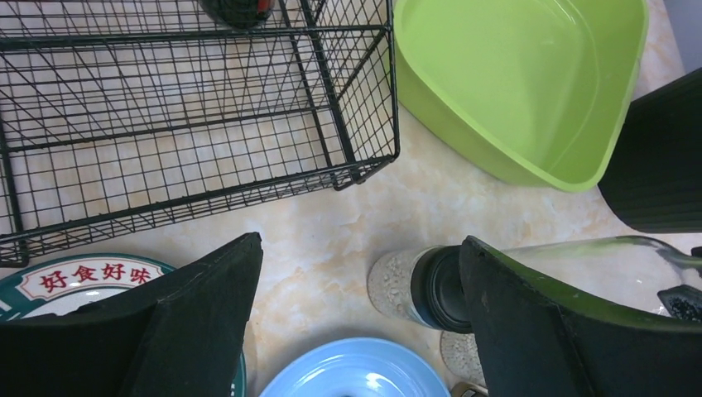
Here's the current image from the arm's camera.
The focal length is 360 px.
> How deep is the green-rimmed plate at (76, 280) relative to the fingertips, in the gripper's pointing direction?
3.5 cm
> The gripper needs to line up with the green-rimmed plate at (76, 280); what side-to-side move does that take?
19.9 cm left
